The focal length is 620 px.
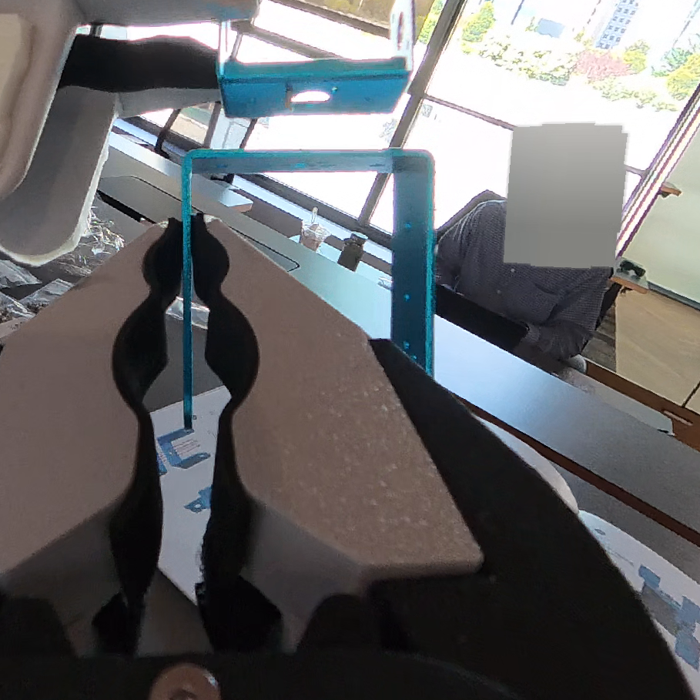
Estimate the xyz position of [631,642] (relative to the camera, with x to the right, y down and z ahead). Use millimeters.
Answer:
(24, 26, 70)

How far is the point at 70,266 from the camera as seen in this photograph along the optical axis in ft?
1.503

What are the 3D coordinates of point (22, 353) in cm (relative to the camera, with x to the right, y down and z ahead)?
(-4.9, 0.1, 8.4)

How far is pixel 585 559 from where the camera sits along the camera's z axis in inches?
3.01

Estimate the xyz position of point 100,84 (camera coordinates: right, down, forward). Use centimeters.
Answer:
(-6.5, -7.0, 14.5)

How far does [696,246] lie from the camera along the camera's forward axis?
282.0 centimetres

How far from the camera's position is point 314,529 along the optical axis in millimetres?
72

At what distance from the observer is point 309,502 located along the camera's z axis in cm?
7.5

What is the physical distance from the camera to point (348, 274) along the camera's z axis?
2.351 feet

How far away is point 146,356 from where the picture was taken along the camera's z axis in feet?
0.327

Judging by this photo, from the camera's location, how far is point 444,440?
86 mm

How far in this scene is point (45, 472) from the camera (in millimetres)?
70
